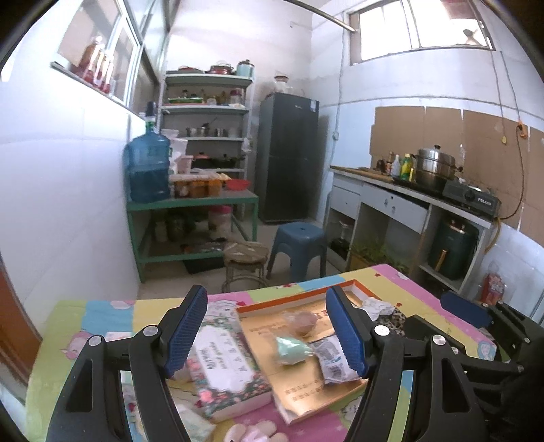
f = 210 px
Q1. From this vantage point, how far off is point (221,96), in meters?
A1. Point (221,96) sits about 2.111 m away.

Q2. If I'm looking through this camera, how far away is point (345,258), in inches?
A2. Somewhere near 59.5 in.

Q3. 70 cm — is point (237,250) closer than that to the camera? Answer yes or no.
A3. no

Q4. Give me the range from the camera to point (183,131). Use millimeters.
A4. 2055 mm, roughly.

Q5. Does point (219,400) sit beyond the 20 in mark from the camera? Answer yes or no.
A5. no

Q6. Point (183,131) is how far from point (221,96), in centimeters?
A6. Around 63.7 cm.

